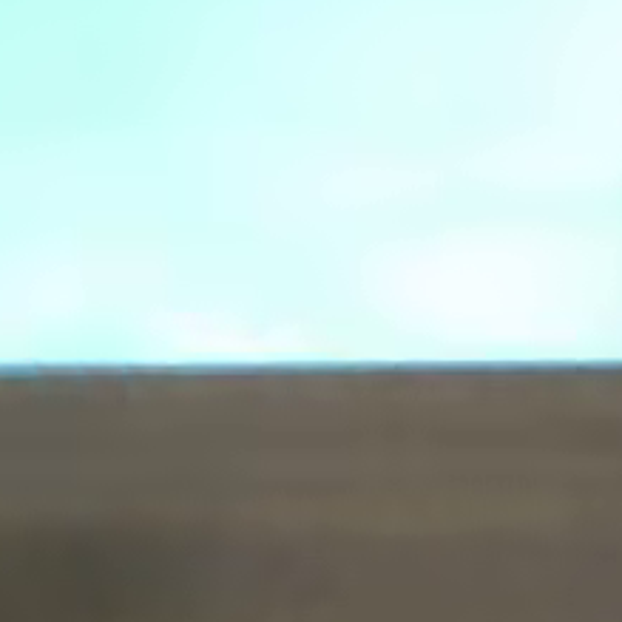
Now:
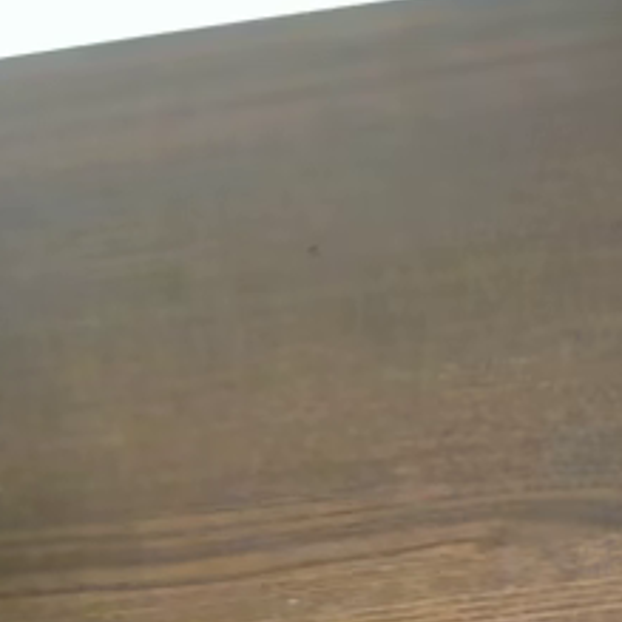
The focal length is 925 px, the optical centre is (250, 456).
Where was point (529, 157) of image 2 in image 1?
out of view
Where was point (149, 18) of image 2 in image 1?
[421, 348]
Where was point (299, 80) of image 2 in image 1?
[553, 455]
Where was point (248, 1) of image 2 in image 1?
[512, 346]
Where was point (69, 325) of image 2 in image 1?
out of view
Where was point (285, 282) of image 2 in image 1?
out of view
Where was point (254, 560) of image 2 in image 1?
out of view
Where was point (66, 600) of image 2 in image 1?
out of view
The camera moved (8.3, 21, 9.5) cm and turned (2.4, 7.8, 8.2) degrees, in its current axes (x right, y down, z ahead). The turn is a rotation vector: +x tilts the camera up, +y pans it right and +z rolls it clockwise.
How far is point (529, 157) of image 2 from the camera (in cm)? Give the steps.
Match in image 1: out of view, so can't triangulate
Depth: about 43.0 cm
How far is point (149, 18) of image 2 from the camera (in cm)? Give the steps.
Match in image 1: (421, 348)
Lens distortion: small
Corrected for the turn = (421, 348) rotated by (-2.4, -7.8, -8.2) degrees = (279, 374)
Disparity in y = 374 - 18 = 356 px
Pixels from centre = 374 - 456 = -82 px
Depth = (focal length * move down - pixels from centre * move ahead) / disparity = (925 * 21 - (-82) * 9.5) / 356 = (19425 - (-779)) / 356 = 20204 / 356 = 56.8 cm
